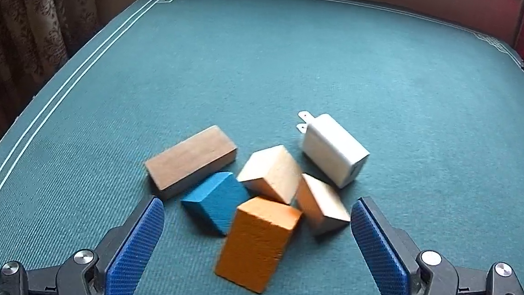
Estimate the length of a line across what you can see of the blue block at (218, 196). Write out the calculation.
Actual size ≈ 3.3 cm
Endpoints: (202, 219), (234, 175)
Size in pixels = √((234 - 202)² + (219 - 175)²) = 54 px
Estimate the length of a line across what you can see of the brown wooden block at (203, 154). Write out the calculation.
Actual size ≈ 6.0 cm
Endpoints: (153, 181), (231, 140)
Size in pixels = √((231 - 153)² + (181 - 140)²) = 88 px
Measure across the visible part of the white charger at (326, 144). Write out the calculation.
Actual size ≈ 3.2 cm
Endpoints: (311, 160), (344, 128)
Size in pixels = √((344 - 311)² + (160 - 128)²) = 46 px
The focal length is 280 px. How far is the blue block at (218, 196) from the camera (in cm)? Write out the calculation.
Distance from the camera = focal length · actual size / size in pixels = 280 · 3.3 / 54 = 17.1 cm
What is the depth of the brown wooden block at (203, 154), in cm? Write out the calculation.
Distance from the camera = focal length · actual size / size in pixels = 280 · 6.0 / 88 = 19.1 cm
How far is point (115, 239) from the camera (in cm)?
8.0
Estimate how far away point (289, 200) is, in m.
0.175
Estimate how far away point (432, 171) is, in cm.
19.4
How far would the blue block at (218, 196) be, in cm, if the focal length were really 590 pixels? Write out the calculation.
Distance from the camera = focal length · actual size / size in pixels = 590 · 3.3 / 54 = 36.1 cm
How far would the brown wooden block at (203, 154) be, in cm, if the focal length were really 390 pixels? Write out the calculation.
Distance from the camera = focal length · actual size / size in pixels = 390 · 6.0 / 88 = 26.6 cm
